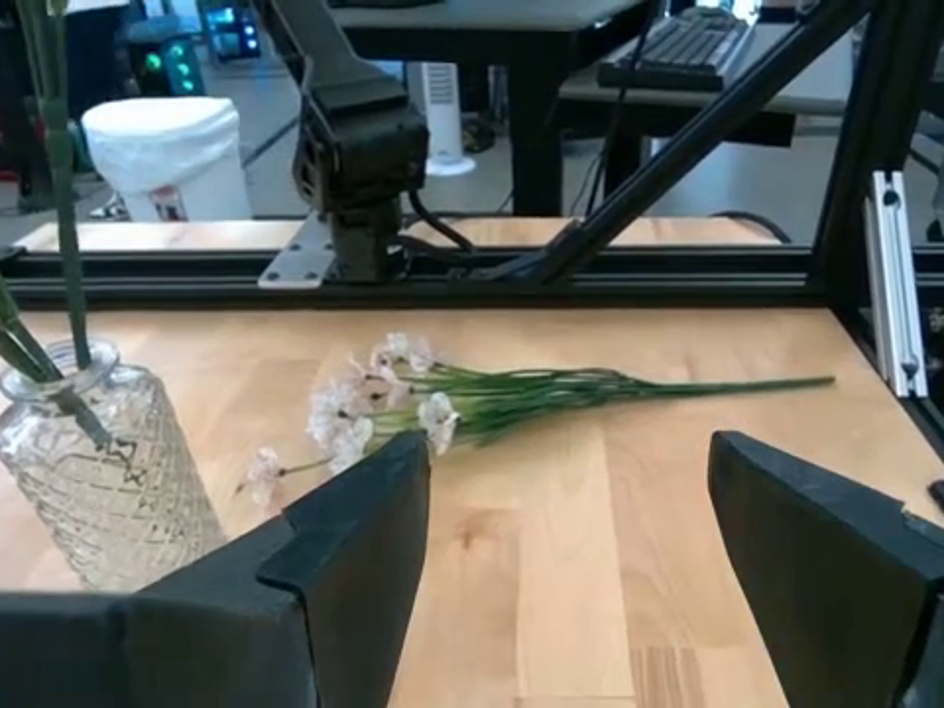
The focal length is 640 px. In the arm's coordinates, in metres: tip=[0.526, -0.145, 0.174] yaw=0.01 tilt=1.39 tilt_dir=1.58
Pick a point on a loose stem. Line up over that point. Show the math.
Loose stem: at (528, 400)
Going straight down, the gripper lands: below the picture
Error right in the picture: about -0.003 m
Error up in the picture: about 0.227 m
Picture right, in the arm's axes = (cos(yaw), sin(yaw)) = (cos(0.01), sin(0.01)) = (1.000, 0.010)
Picture up, in the arm's axes = (-sin(yaw), cos(yaw)) = (-0.010, 1.000)
Move = error right * picture right + error up * picture up = -0.003 * (1.000, 0.010) + 0.227 * (-0.010, 1.000) = (-0.005, 0.227) m
Goal = tip + move = (0.526, -0.145) + (-0.005, 0.227) = (0.521, 0.082) m
Distance to move = sqrt((-0.005)^2 + 0.227^2) = 0.227 m
Lined up to begin with (within 0.02 m)? 0.227 >= 0.02, so no
